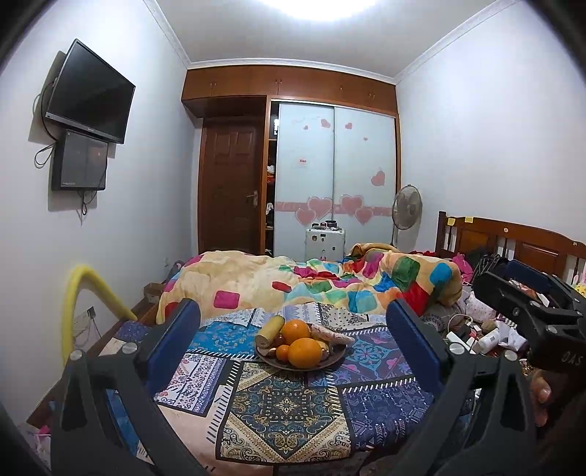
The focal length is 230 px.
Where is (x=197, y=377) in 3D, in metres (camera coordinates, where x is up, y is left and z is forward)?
(-0.263, 0.180, 0.330)

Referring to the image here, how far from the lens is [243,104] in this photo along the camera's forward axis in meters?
2.294

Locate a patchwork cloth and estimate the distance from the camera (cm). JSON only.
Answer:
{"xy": [286, 406], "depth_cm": 28.3}

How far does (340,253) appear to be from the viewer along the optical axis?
2007mm

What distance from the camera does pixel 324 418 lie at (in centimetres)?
25.3

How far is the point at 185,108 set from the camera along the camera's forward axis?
2.162m

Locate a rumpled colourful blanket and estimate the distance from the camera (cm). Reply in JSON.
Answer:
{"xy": [330, 282], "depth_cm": 98.6}

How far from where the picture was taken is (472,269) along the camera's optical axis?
3.541 ft

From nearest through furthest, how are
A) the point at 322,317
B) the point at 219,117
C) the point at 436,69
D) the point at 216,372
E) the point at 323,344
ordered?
the point at 216,372, the point at 323,344, the point at 322,317, the point at 436,69, the point at 219,117

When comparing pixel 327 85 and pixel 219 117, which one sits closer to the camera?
pixel 327 85

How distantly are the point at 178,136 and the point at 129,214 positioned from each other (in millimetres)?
1246

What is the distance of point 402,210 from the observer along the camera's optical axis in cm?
188.1

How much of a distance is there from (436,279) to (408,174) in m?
1.837

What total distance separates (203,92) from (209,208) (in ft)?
4.897

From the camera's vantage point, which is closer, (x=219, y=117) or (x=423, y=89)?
(x=423, y=89)

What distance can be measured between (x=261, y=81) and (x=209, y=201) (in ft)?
5.395

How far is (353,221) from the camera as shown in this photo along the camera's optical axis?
93.89 inches

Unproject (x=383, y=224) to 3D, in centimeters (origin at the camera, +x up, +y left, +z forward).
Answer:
(13.9, -100.9, 240.8)

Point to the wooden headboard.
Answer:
(513, 242)

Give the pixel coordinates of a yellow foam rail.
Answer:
[68,305]

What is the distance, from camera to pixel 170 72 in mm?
1564
